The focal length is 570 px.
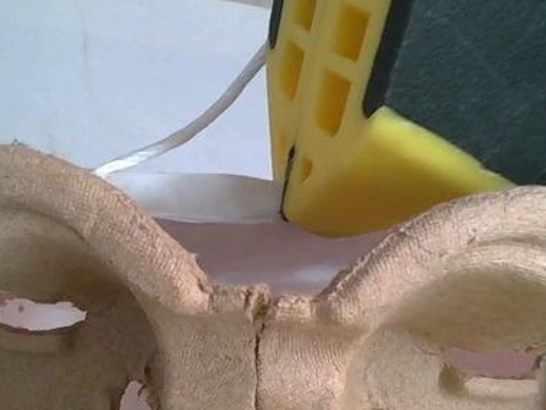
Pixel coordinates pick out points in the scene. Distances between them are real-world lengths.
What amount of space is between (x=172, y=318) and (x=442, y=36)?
0.053 metres

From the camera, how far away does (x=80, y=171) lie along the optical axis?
0.242 feet

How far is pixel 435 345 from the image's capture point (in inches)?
4.14

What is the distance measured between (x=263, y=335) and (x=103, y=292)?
0.125 ft

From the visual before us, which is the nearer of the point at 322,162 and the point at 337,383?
the point at 337,383

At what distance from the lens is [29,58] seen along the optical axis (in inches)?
18.53

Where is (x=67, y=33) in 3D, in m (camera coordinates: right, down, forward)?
(-0.178, -0.147, 0.494)

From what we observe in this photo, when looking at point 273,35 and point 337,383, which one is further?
point 273,35

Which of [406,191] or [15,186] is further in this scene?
[406,191]

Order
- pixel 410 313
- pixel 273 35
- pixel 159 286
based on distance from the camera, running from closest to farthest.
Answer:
1. pixel 159 286
2. pixel 410 313
3. pixel 273 35

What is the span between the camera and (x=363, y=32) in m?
0.093

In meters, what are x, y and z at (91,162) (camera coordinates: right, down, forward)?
(-0.140, -0.032, 0.434)

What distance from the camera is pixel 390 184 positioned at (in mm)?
96

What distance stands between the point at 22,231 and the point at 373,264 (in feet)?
0.163

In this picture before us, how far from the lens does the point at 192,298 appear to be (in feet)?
0.238

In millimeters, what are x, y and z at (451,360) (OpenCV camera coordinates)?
(34, 29, 107)

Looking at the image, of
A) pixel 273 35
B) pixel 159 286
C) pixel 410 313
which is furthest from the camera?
pixel 273 35

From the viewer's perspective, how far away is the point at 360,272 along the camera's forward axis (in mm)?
75

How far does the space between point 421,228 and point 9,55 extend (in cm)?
47.4

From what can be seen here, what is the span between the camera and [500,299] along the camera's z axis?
89 millimetres

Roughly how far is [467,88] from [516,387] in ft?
0.191

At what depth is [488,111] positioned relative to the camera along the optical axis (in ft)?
0.296

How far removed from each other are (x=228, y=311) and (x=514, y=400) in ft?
0.218
